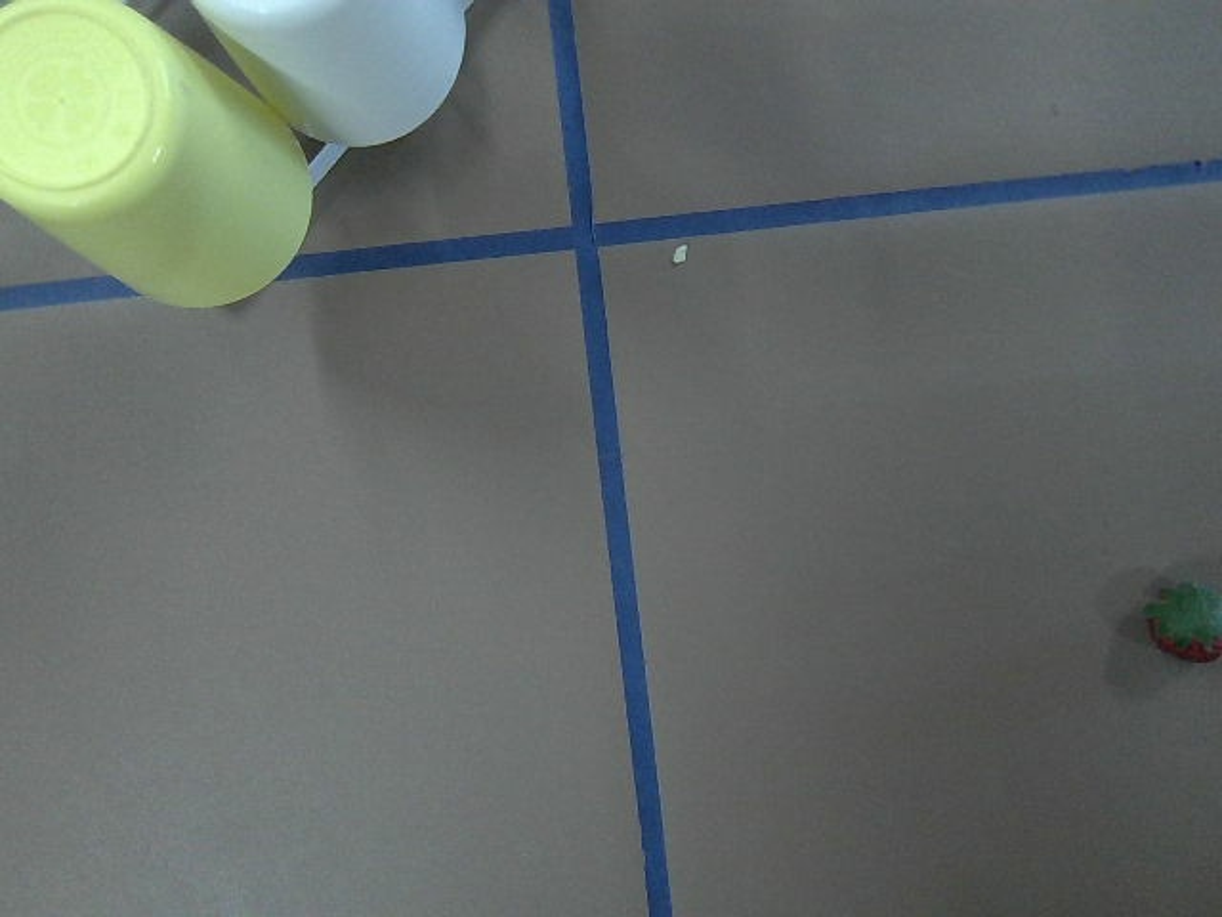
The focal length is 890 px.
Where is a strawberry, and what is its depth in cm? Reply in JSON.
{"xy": [1186, 616], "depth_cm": 35.8}
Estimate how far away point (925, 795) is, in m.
0.38
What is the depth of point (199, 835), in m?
0.37
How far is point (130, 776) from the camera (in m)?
0.37
